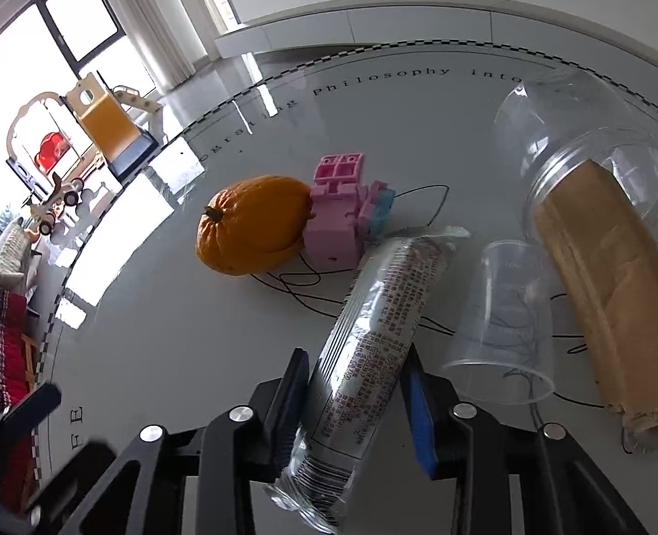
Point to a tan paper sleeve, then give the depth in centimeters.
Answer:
(613, 302), 6.7 centimeters

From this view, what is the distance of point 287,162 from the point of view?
234 mm

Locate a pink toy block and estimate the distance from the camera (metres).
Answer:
(339, 222), 0.143 metres

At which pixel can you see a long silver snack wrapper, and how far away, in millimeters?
(379,312), 102 millimeters

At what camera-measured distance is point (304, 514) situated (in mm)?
81

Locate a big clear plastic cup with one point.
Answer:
[578,142]

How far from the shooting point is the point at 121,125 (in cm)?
170.9

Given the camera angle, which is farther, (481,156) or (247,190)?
(481,156)

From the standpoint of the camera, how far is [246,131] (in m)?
0.291

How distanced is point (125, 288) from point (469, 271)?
0.254 meters

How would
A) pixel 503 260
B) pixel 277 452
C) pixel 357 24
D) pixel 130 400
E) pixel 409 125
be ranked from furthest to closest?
pixel 357 24, pixel 409 125, pixel 130 400, pixel 503 260, pixel 277 452

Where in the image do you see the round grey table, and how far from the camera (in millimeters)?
[179, 367], 159 millimeters

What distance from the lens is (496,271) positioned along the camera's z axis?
13.0 centimetres

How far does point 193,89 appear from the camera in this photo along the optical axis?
2.161m

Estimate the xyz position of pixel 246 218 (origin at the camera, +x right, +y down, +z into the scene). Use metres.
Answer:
(-0.040, -0.023, 0.142)

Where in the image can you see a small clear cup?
(508, 322)

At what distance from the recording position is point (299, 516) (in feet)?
0.326

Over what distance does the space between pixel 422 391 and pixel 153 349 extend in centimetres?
17.1

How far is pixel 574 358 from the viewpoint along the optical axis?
99mm

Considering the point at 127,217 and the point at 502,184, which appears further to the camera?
the point at 127,217

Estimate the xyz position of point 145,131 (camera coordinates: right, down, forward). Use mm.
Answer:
(-1270, -923, 1663)

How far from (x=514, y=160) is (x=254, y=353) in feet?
0.663

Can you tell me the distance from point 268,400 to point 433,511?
0.265 ft
